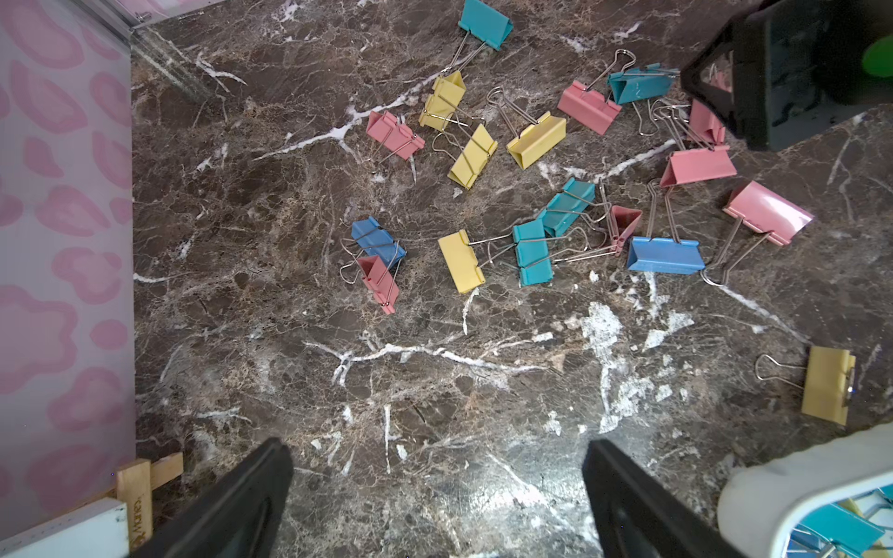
**Question:** Which side edge of the frame is the pink clip @ <767, 212> closest to: right or left?
**Answer:** right

**Question:** Placing a thin print of this photo face up on a lightbox and looking down, which side would the blue binder clip @ <637, 84> appear on: right or left?
**Answer:** right

